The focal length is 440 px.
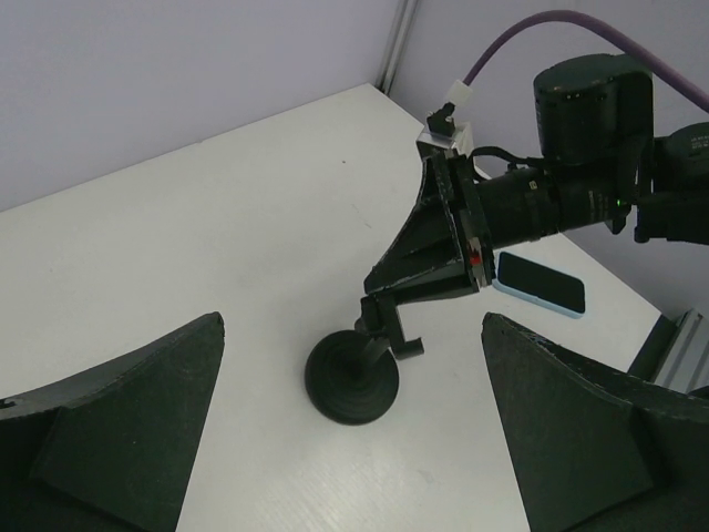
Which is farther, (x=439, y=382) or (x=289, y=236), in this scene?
(x=289, y=236)

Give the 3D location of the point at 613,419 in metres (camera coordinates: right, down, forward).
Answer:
(0.043, 0.025, 0.073)

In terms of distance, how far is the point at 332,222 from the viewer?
26.01 inches

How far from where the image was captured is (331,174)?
72.1 cm

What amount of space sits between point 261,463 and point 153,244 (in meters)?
0.314

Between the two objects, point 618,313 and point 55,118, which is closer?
point 55,118

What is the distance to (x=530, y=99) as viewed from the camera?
0.749m

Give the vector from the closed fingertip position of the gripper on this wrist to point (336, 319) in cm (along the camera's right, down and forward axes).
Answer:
(-2.6, 4.3, 41.4)

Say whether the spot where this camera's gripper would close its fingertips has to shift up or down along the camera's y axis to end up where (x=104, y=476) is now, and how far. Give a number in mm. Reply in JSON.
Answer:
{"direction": "down", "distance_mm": 21}

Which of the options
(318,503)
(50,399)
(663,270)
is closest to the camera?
(50,399)

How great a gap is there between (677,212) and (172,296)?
1.665ft

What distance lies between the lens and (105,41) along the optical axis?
0.500 m

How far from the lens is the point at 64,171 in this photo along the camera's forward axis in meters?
0.573

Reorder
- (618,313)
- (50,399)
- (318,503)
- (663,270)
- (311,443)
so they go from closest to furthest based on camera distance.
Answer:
(50,399) → (318,503) → (311,443) → (618,313) → (663,270)

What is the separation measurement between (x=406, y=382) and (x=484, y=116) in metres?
0.549

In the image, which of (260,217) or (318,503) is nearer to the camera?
(318,503)

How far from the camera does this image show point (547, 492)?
0.324 ft

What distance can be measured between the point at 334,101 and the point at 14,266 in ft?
1.927

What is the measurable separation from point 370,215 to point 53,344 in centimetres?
44.6

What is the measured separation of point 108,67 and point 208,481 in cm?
49.1

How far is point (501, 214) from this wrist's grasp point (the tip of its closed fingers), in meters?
0.217

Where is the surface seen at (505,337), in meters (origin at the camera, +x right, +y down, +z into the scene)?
(0.043, 0.019, 0.127)

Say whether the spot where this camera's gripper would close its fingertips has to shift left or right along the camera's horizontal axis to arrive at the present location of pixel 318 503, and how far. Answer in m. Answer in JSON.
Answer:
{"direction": "left", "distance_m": 0.038}

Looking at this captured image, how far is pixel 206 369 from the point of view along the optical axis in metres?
0.132

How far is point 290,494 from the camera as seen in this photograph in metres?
0.435

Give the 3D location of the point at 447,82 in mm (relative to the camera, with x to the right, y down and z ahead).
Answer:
(174, -370, 842)

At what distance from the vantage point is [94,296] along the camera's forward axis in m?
0.509
